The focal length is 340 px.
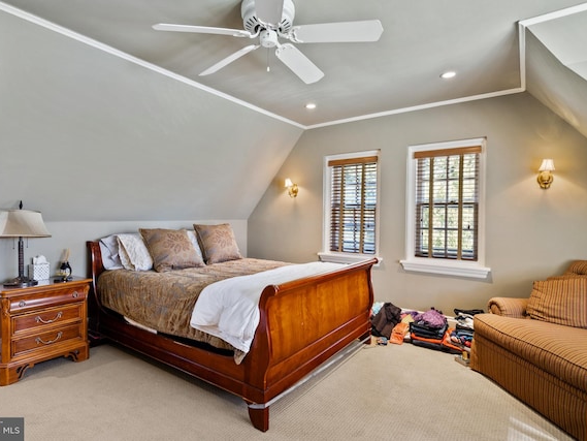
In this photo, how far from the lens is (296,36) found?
2.01 meters

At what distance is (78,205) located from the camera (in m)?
3.41

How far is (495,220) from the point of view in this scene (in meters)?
3.73

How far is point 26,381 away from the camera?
2.61 meters

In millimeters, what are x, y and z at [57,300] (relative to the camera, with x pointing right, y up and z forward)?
(-2028, -681, 2831)

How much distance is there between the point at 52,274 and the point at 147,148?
1561 mm

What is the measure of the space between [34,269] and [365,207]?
3.76 metres

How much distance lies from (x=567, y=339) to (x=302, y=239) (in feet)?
10.7

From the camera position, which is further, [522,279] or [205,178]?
[205,178]

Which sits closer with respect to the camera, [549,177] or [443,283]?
[549,177]

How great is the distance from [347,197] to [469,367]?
250 centimetres

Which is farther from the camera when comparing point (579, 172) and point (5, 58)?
point (579, 172)

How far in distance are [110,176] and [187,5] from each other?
2024 mm

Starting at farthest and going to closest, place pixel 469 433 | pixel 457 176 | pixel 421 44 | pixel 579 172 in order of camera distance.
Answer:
1. pixel 457 176
2. pixel 579 172
3. pixel 421 44
4. pixel 469 433

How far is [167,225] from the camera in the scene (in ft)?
14.7

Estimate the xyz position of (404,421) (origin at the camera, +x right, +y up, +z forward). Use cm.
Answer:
(73, -132, 224)

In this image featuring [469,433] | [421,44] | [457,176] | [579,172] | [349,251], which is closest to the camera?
[469,433]

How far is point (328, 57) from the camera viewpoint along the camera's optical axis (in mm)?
2788

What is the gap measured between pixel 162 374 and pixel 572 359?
116 inches

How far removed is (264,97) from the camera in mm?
3722

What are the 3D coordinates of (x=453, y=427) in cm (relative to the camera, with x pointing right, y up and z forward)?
(102, -132, 220)

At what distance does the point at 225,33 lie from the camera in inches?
76.3

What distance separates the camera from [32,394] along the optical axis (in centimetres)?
244
